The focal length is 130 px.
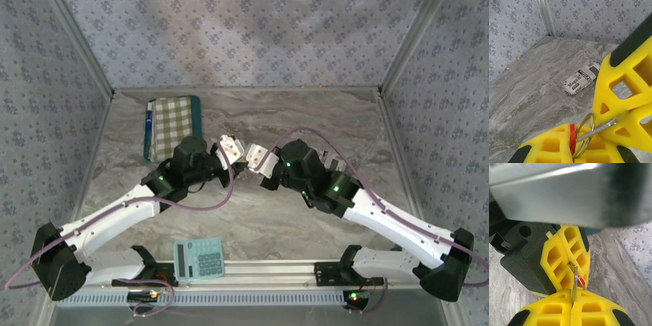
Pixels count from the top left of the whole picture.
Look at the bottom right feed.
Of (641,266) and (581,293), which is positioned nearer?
(581,293)

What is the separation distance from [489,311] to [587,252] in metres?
0.295

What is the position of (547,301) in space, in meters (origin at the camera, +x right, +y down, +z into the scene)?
(-0.012, 0.031, 0.072)

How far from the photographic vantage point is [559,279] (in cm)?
8.7

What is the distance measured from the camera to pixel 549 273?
0.080m

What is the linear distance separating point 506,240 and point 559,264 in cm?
3.7

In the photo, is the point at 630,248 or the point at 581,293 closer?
the point at 581,293

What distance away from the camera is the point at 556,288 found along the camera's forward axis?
0.086 m

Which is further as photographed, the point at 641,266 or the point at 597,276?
the point at 641,266

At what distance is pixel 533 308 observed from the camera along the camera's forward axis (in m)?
0.066

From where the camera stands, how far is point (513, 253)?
3.11 inches

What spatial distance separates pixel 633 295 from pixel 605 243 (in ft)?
0.767

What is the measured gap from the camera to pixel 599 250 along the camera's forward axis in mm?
549

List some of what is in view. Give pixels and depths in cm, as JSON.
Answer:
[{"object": "narrow silver metal shaft", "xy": [575, 277], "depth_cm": 8.8}]

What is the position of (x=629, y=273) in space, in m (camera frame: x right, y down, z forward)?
(0.247, 0.123, 0.556)

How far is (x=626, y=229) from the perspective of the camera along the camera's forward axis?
0.637 meters

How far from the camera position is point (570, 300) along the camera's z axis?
0.235 ft
